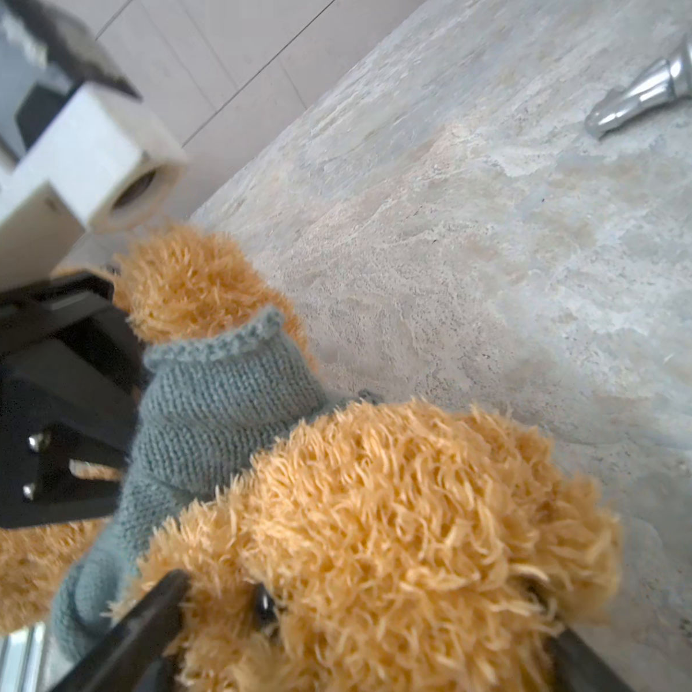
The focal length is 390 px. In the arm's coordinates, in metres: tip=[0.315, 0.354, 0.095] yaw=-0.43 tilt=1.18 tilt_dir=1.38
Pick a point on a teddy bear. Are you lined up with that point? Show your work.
Teddy bear: pixel (393, 553)
Where the gripper would land if lowered straight down: (328, 595)
Error right in the image ≈ 0.026 m
Error up in the image ≈ 0.002 m
Image right, in the arm's axes = (cos(yaw), sin(yaw)) = (cos(-0.43), sin(-0.43)) = (0.909, -0.417)
Image up, in the arm's axes = (-sin(yaw), cos(yaw)) = (0.417, 0.909)
Move = error right × image right + error up × image up = 0.026 × (0.909, -0.417) + 0.002 × (0.417, 0.909) = (0.024, -0.009) m
Goal = tip + move = (0.315, 0.354) + (0.024, -0.009) = (0.339, 0.345) m
Distance to move = √(0.024² + (-0.009)²) = 0.026 m
Lined up (within 0.02 m)? 0.026 ≥ 0.02, so no
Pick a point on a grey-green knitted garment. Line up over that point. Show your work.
Grey-green knitted garment: pixel (235, 387)
Where the gripper would land if lowered straight down: (328, 595)
Error right in the image ≈ -0.014 m
Error up in the image ≈ 0.045 m
Image right, in the arm's axes = (cos(yaw), sin(yaw)) = (cos(-0.43), sin(-0.43)) = (0.909, -0.417)
Image up, in the arm's axes = (-sin(yaw), cos(yaw)) = (0.417, 0.909)
Move = error right × image right + error up × image up = -0.014 × (0.909, -0.417) + 0.045 × (0.417, 0.909) = (0.006, 0.047) m
Goal = tip + move = (0.315, 0.354) + (0.006, 0.047) = (0.321, 0.401) m
Distance to move = √(0.006² + 0.047²) = 0.047 m
Lined up to begin with (within 0.02 m)? 0.047 ≥ 0.02, so no
